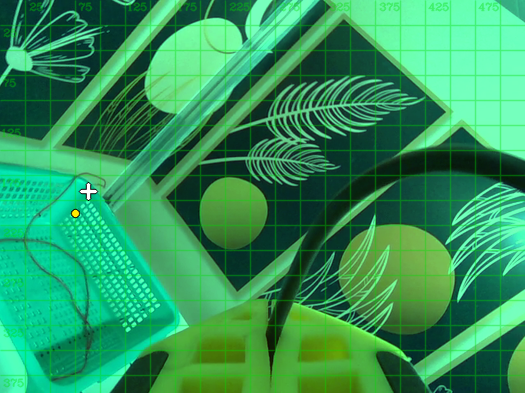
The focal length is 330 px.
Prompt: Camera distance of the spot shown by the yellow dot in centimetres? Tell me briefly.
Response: Approximately 62.2 centimeters.

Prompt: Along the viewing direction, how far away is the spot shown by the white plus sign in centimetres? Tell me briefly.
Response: About 62.3 centimeters.

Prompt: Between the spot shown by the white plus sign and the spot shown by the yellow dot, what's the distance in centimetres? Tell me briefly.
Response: I get 5.0 centimeters.

